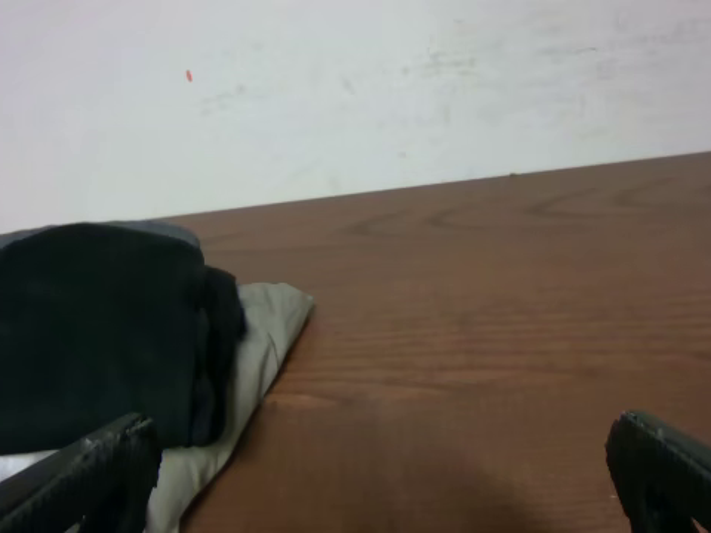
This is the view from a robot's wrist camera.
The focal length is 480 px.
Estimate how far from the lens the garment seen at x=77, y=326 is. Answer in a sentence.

Relative to the camera, the garment seen at x=77, y=326 sits at a depth of 0.254 m.

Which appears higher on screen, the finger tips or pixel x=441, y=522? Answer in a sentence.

The finger tips are higher in the image.

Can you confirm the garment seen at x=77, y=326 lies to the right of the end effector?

no

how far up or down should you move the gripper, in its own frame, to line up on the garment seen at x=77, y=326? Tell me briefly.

The gripper should go 0.068 m down.

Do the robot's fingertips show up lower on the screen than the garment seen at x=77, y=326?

Yes.

